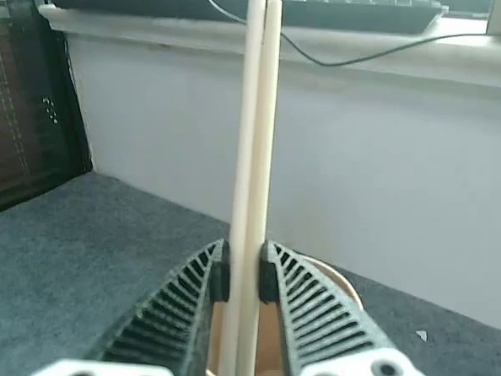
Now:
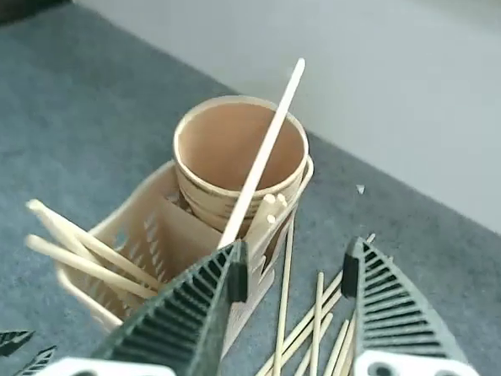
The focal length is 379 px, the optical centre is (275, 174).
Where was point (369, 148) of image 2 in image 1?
[419, 281]
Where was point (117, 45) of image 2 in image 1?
[134, 205]
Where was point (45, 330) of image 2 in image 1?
out of view
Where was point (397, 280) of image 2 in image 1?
on the gripper
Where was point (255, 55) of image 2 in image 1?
[272, 195]
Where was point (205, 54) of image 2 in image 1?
[222, 201]
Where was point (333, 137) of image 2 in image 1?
[374, 273]
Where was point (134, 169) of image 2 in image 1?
hidden
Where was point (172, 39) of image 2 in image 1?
[188, 192]
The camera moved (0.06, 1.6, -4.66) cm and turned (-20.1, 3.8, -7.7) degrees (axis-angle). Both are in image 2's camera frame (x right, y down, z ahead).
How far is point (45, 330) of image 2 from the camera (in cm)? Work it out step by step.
In image 1: out of view, so can't triangulate
Estimated depth: about 30.2 cm
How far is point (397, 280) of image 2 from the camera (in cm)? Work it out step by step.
In image 1: it moves with the camera, so can't triangulate
Estimated depth: about 10.1 cm
